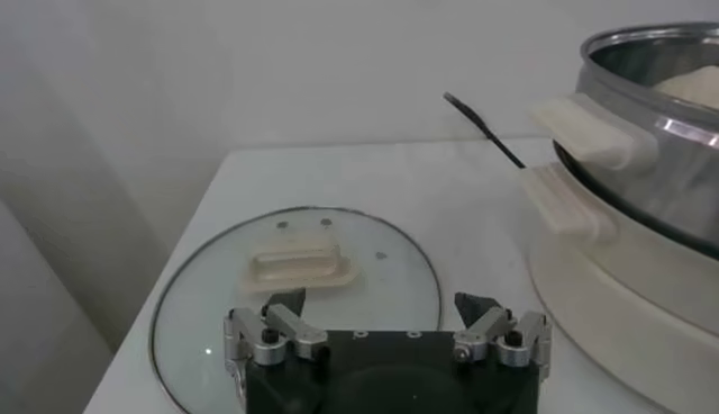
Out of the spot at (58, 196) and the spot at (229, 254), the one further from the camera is the spot at (58, 196).
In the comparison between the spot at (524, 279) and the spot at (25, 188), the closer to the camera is the spot at (524, 279).
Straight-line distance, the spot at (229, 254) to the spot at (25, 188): 0.505 m.
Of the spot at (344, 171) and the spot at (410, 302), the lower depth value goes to the spot at (410, 302).
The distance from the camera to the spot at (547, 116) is 0.254 m.
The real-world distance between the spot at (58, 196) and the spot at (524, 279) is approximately 0.767 m.
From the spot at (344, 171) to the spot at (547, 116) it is 0.343 m.
